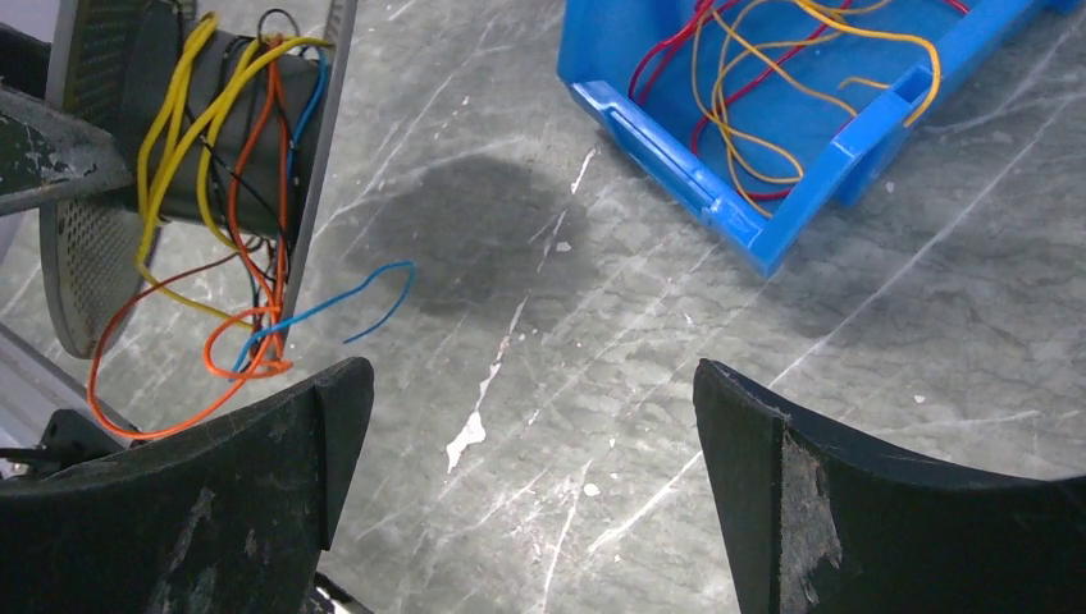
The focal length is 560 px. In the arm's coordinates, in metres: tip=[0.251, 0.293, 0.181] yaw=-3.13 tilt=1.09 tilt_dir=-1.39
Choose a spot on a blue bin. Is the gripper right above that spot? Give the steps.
Blue bin: pixel (612, 31)
Where the gripper would land: (643, 395)
Gap right in the image ≈ 0.002 m
Gap up in the image ≈ 0.181 m
Image right, in the arm's axes = (cos(yaw), sin(yaw)) = (cos(-3.13), sin(-3.13)) = (-1.000, -0.012)
Image up, in the arm's axes = (-sin(yaw), cos(yaw)) = (0.012, -1.000)
Move = gap right × image right + gap up × image up = 0.002 × (-1.000, -0.012) + 0.181 × (0.012, -1.000) = (0.000, -0.181) m
Target = tip + move = (0.251, 0.293) + (0.000, -0.181) = (0.251, 0.112) m
Distance to move = √(0.000² + (-0.181)²) = 0.181 m
Lined up (within 0.02 m)? 0.181 ≥ 0.02, so no
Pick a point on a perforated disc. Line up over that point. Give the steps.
Perforated disc: pixel (92, 230)
Where the gripper would land: (643, 395)
Gap right in the image ≈ -0.146 m
Gap up in the image ≈ 0.049 m
Image right, in the arm's axes = (cos(yaw), sin(yaw)) = (cos(-3.13), sin(-3.13)) = (-1.000, -0.012)
Image up, in the arm's axes = (-sin(yaw), cos(yaw)) = (0.012, -1.000)
Move = gap right × image right + gap up × image up = -0.146 × (-1.000, -0.012) + 0.049 × (0.012, -1.000) = (0.147, -0.047) m
Target = tip + move = (0.251, 0.293) + (0.147, -0.047) = (0.398, 0.246) m
Distance to move = √(0.147² + (-0.047)²) = 0.154 m
Lined up before the move (within 0.02 m)? 0.154 ≥ 0.02, so no
